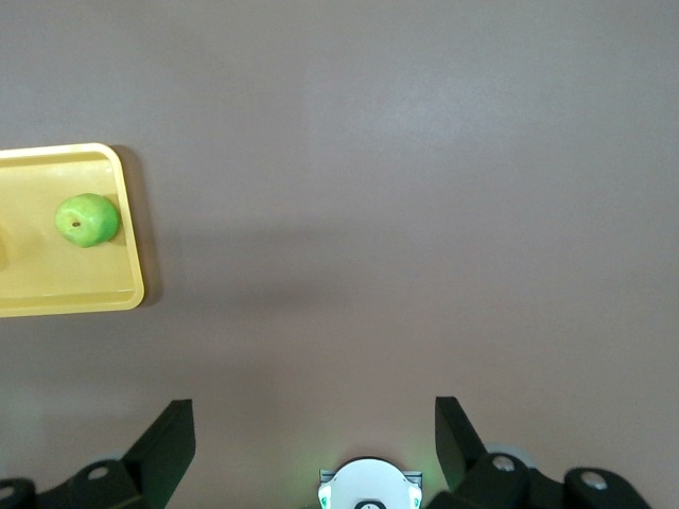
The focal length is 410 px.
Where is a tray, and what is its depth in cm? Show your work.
Pixel: (50, 276)
Opposite edges: (63, 146), (72, 312)
Apparent span = √((72 − 63)² + (312 − 146)²) = 166 px
True span ≈ 26.9 cm
Distance = focal length × true span / apparent span = 410 × 26.9 / 166 = 66.4 cm
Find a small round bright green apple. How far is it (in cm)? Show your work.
Pixel: (88, 220)
Opposite edges: (67, 239), (107, 199)
Apparent span = √((107 − 67)² + (239 − 199)²) = 57 px
True span ≈ 8.1 cm
Distance = focal length × true span / apparent span = 410 × 8.1 / 57 = 58.3 cm
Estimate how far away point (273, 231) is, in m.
0.655
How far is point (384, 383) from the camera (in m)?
0.707
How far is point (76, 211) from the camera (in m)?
0.598
